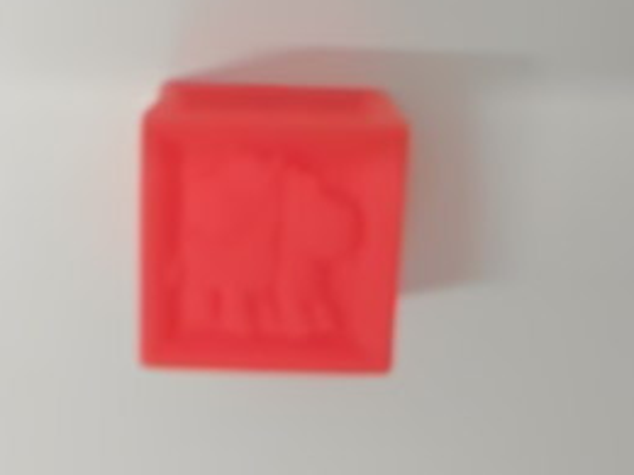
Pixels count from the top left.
Input: I need the width of the red cube.
Output: 53 mm
Input: What's the z-distance of the red cube from the camera?
Output: 251 mm
